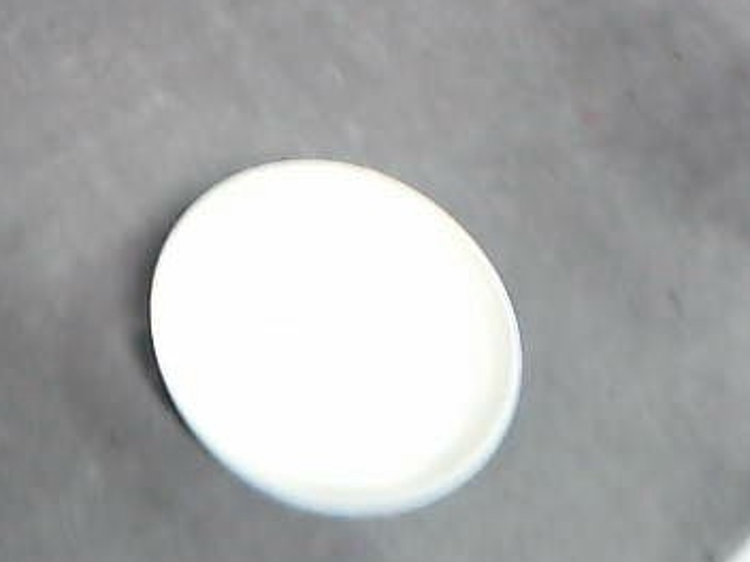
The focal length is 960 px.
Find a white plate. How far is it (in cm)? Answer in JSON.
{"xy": [337, 331], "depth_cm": 52.9}
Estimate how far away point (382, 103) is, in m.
0.603
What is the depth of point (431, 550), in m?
0.506
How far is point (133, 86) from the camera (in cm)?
57.9
